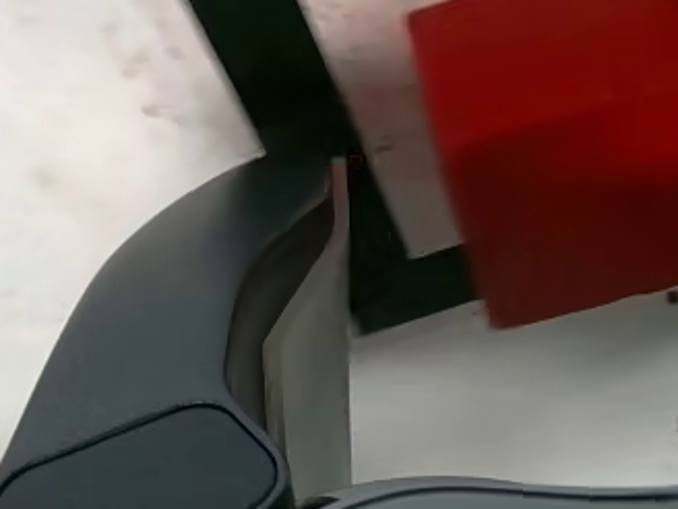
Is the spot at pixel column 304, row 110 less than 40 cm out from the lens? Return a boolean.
true
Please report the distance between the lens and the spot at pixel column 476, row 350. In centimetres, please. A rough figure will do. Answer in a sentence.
Looking through the camera, the spot at pixel column 476, row 350 is about 19 cm away.
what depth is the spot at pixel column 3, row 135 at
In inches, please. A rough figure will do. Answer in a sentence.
The z-distance from the camera to the spot at pixel column 3, row 135 is 6 in.
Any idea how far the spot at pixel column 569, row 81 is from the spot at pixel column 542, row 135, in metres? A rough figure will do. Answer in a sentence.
The estimated distance from the spot at pixel column 542, row 135 to the spot at pixel column 569, row 81 is 0.01 m.
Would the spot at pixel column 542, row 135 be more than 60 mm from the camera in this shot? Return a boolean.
true
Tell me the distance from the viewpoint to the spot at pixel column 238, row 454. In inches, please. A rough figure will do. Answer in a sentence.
The camera sees the spot at pixel column 238, row 454 at a depth of 3 in.
